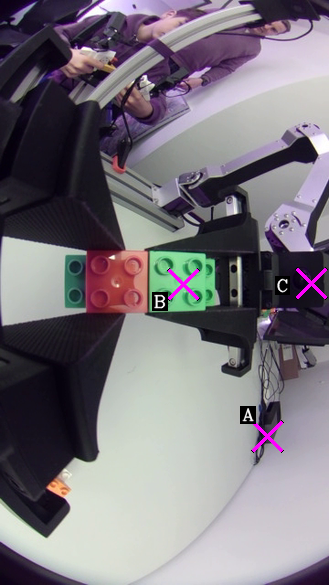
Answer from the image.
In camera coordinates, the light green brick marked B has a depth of 12.1 cm.
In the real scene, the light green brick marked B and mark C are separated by 12.4 cm, point to point.
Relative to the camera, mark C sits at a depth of 15.9 cm.
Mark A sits 66.2 cm from the camera.
